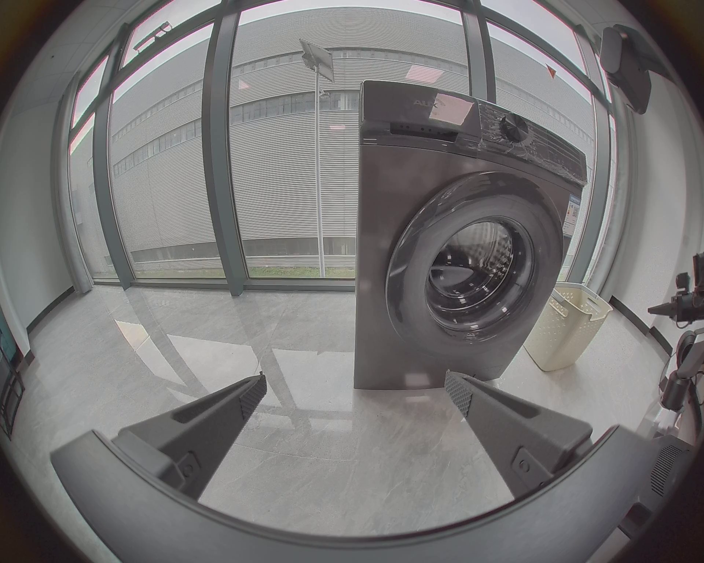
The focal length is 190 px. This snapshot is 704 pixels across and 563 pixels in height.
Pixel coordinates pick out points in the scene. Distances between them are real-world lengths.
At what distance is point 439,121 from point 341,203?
2.733 ft

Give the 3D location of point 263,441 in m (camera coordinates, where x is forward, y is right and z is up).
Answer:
(0.438, -0.268, -0.487)

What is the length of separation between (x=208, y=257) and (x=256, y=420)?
117.2cm

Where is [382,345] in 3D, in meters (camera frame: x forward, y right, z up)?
(0.492, 0.081, -0.174)

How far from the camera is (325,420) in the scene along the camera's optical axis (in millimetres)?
520

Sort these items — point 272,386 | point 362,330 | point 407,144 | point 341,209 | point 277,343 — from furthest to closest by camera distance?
point 341,209 > point 277,343 > point 272,386 > point 362,330 > point 407,144

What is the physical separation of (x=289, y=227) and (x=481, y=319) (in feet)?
3.510

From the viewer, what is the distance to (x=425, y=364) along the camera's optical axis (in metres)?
0.530

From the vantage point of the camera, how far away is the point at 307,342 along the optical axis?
32.63 inches

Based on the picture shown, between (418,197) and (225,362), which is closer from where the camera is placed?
(418,197)

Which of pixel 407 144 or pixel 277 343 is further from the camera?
pixel 277 343

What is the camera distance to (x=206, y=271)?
1.224 m

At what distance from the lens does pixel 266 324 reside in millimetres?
921

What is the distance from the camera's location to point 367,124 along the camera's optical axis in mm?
255

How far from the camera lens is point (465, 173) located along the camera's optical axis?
11.30 inches

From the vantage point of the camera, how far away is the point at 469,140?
0.823ft

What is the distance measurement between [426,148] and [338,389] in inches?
28.78

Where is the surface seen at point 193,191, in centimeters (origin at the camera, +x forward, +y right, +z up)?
(92.8, -101.7, 57.4)

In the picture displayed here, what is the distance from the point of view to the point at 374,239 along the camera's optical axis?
358 millimetres

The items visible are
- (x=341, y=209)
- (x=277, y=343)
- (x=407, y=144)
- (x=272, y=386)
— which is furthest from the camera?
(x=341, y=209)

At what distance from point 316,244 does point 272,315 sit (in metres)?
0.496

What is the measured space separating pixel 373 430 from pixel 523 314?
1.879 feet

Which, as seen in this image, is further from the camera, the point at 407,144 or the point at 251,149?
the point at 251,149
